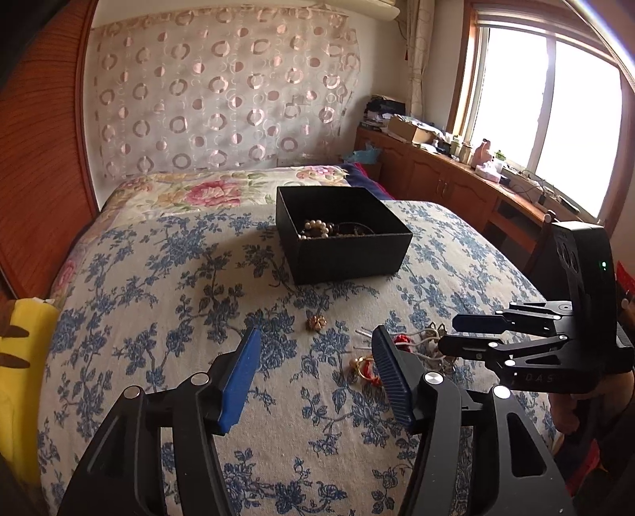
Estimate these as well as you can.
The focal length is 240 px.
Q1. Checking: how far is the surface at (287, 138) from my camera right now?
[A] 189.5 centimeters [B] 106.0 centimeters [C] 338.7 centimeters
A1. A

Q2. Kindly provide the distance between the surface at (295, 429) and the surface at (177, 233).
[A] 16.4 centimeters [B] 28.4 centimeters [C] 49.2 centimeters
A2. B

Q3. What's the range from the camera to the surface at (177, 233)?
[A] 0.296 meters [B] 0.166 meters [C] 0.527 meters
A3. A

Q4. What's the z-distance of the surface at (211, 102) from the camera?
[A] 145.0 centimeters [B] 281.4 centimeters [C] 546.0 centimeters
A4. A

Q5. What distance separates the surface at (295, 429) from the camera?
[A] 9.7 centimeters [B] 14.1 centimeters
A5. B

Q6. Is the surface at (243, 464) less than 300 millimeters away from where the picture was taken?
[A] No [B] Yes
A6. B

